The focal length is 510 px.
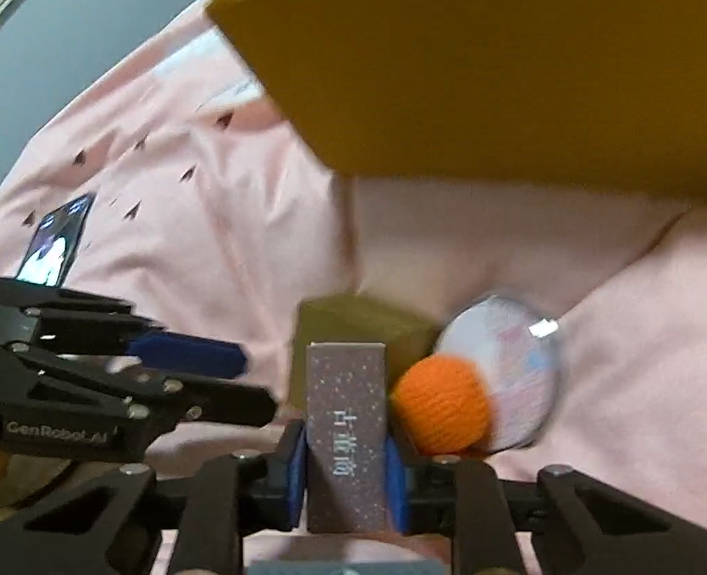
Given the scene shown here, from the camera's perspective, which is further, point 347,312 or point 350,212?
point 350,212

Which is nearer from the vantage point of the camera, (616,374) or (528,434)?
(616,374)

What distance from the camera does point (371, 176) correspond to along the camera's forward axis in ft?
0.88

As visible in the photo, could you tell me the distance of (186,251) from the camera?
0.962 feet

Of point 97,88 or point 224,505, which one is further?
point 97,88

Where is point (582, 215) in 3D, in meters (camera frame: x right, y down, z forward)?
(0.098, -0.032, 0.205)

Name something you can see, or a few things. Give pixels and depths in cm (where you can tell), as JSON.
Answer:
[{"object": "printed card box", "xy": [346, 434], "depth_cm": 12.5}, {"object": "phone", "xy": [55, 248], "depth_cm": 33.4}, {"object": "orange crochet ball", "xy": [443, 402], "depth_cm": 20.0}, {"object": "round compact mirror", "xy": [515, 371]}]

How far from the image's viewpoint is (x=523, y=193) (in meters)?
0.22

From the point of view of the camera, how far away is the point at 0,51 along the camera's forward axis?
3.523ft

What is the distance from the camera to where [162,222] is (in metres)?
0.30

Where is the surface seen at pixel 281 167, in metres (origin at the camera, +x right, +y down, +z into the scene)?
(-0.044, -0.075, 0.315)

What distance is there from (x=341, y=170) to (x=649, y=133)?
0.521 feet

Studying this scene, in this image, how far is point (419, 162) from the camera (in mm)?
239

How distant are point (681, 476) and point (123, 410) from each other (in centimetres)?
18.4

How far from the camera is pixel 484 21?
15.4cm

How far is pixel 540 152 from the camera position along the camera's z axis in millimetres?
200

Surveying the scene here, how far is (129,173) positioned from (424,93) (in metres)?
0.23

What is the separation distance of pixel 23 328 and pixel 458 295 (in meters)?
0.20
